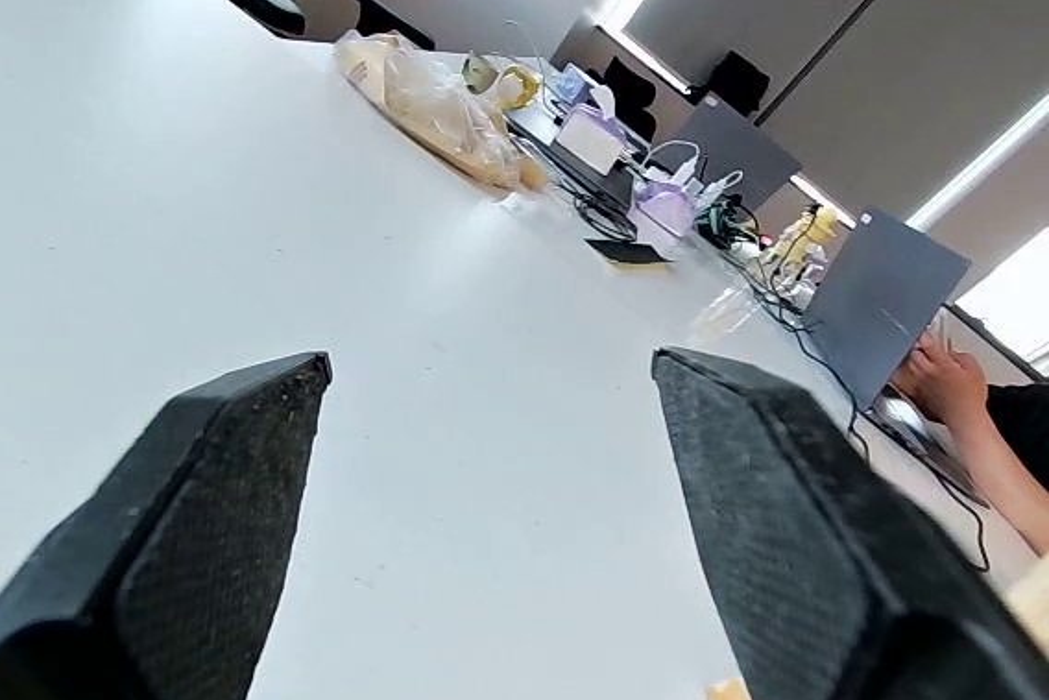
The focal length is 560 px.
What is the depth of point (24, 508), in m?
0.141
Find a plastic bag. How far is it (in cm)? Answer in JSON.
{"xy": [423, 98], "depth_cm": 51.8}
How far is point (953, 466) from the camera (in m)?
0.855
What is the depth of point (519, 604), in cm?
20.8
